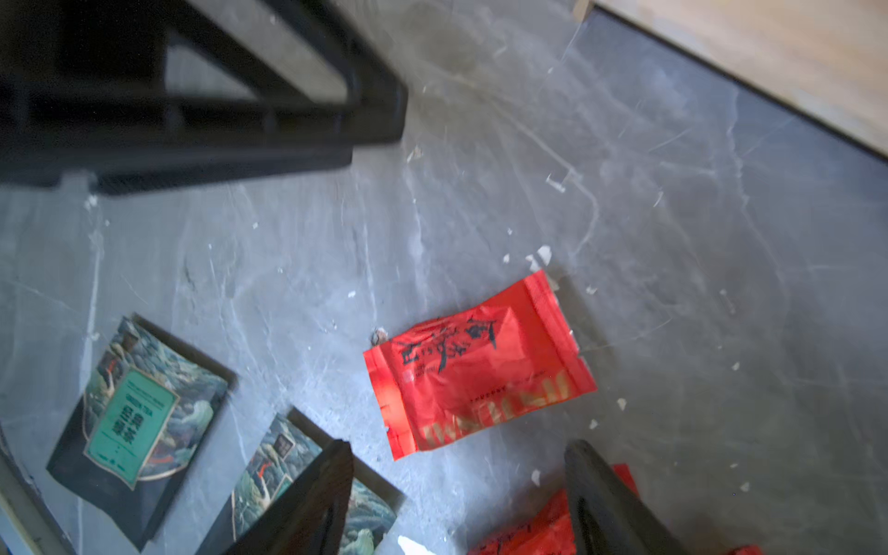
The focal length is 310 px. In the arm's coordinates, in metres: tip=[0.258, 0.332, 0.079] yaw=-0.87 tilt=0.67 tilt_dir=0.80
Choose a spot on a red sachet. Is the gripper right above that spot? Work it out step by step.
Red sachet: pixel (491, 363)
Going straight down, the gripper lands at: (464, 419)
Error right in the image ≈ 0.014 m
Error up in the image ≈ 0.024 m
Image right, in the arm's axes = (cos(yaw), sin(yaw)) = (cos(-0.87), sin(-0.87)) = (0.645, -0.764)
Image up, in the arm's axes = (-sin(yaw), cos(yaw)) = (0.764, 0.645)
Move = error right × image right + error up × image up = 0.014 × (0.645, -0.764) + 0.024 × (0.764, 0.645) = (0.027, 0.005) m
Target = tip + move = (0.258, 0.332) + (0.027, 0.005) = (0.285, 0.337) m
Length of the move = √(0.027² + 0.005²) = 0.027 m
Lined up (within 0.02 m)? 0.027 ≥ 0.02, so no
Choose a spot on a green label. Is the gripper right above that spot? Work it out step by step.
Green label: pixel (143, 401)
Going straight down, the gripper lands at: (464, 419)
Error right in the image ≈ -0.179 m
Error up in the image ≈ 0.002 m
Image right, in the arm's axes = (cos(yaw), sin(yaw)) = (cos(-0.87), sin(-0.87)) = (0.645, -0.764)
Image up, in the arm's axes = (-sin(yaw), cos(yaw)) = (0.764, 0.645)
Move = error right × image right + error up × image up = -0.179 × (0.645, -0.764) + 0.002 × (0.764, 0.645) = (-0.114, 0.138) m
Target = tip + move = (0.258, 0.332) + (-0.114, 0.138) = (0.144, 0.470) m
Length of the move = √((-0.114)² + 0.138²) = 0.179 m
Lined up (within 0.02 m)? 0.179 ≥ 0.02, so no
